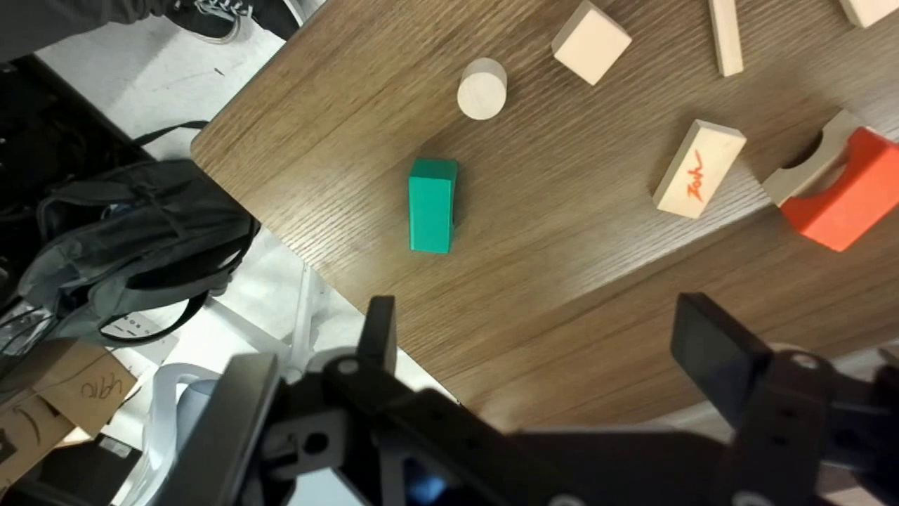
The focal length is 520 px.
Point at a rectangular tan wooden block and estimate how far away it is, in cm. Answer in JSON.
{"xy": [704, 160], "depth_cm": 32.4}
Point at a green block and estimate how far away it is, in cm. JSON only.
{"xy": [431, 211], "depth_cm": 34.8}
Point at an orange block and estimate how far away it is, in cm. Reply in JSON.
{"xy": [846, 197], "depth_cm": 28.2}
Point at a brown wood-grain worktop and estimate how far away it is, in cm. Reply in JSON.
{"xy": [547, 239], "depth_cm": 38.8}
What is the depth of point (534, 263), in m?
0.402
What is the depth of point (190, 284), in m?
0.919
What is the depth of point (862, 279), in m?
0.374
